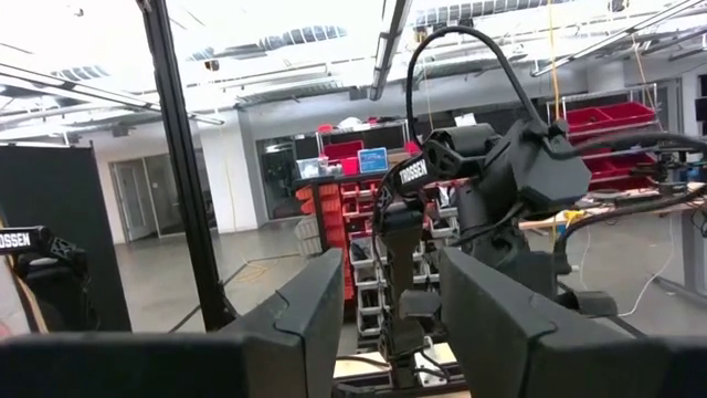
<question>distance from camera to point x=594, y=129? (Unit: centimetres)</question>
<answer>461.9 cm.</answer>
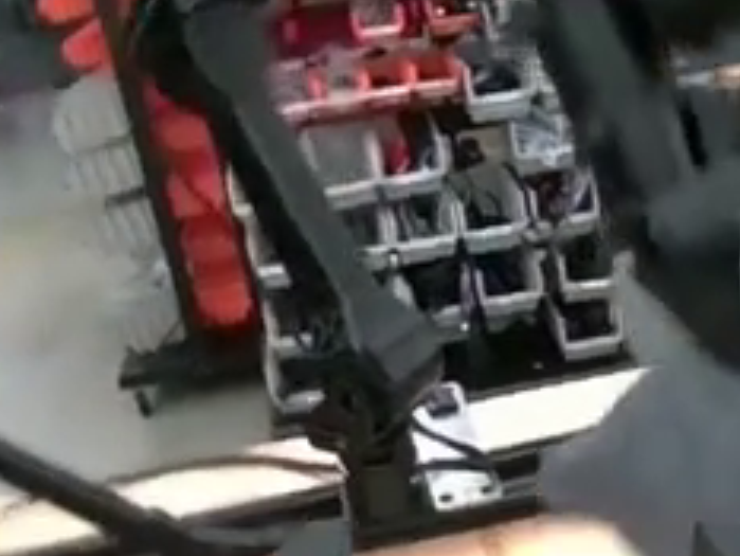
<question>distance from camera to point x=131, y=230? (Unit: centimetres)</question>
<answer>290.4 cm.</answer>
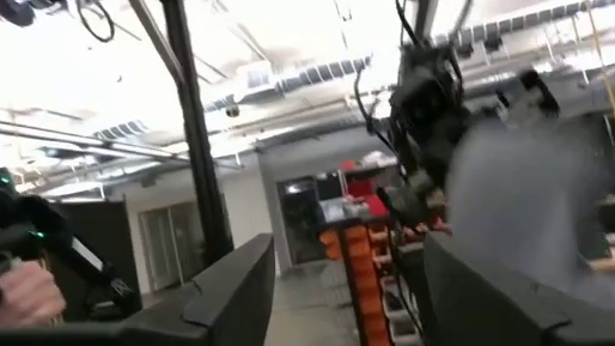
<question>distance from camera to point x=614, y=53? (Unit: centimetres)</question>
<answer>454.2 cm.</answer>
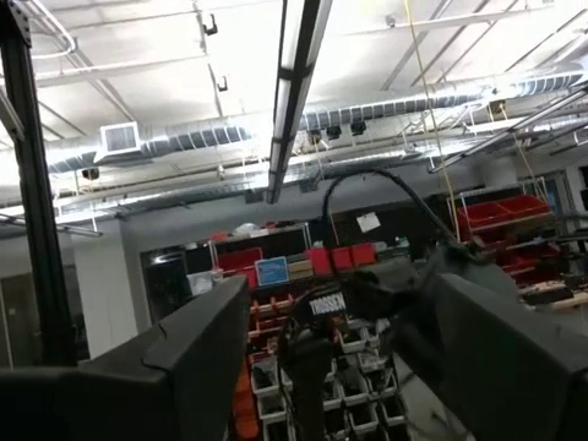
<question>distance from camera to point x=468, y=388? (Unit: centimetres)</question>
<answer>8.6 cm.</answer>
